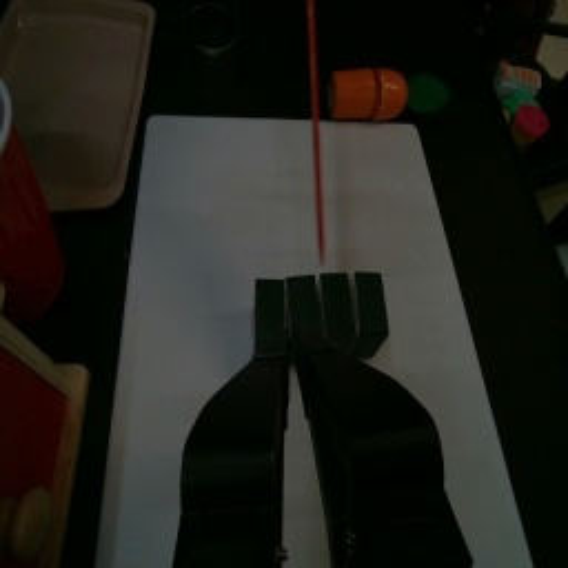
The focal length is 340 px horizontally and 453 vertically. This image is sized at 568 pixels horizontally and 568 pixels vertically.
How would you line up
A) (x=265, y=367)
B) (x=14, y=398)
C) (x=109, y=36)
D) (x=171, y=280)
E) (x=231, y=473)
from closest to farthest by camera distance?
(x=231, y=473), (x=265, y=367), (x=14, y=398), (x=171, y=280), (x=109, y=36)

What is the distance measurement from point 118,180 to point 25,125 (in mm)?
104

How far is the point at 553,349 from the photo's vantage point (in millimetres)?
278

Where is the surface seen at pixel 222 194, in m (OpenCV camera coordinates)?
(-0.054, -0.064, 0.300)

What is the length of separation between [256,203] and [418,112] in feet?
0.65

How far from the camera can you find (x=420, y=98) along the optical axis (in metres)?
0.37

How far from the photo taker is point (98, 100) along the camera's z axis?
322mm

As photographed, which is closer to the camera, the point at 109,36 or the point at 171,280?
the point at 171,280

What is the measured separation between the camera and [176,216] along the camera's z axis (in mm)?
287

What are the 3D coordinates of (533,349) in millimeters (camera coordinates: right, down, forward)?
(203, 36, 276)

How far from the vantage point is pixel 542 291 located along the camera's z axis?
0.30 m

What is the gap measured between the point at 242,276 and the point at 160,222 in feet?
0.26

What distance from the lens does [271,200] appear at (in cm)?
30.3

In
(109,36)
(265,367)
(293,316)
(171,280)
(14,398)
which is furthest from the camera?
(109,36)

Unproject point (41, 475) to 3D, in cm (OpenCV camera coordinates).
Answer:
(-13.3, 7.6, 18.5)

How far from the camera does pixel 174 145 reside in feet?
1.03

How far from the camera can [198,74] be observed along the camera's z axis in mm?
350

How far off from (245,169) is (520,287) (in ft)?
0.84

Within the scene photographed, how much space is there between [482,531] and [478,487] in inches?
0.81

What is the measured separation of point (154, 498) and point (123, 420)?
4.4 centimetres

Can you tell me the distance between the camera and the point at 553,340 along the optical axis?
0.922 feet

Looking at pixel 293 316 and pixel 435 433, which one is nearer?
pixel 435 433

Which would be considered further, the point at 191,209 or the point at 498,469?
the point at 191,209
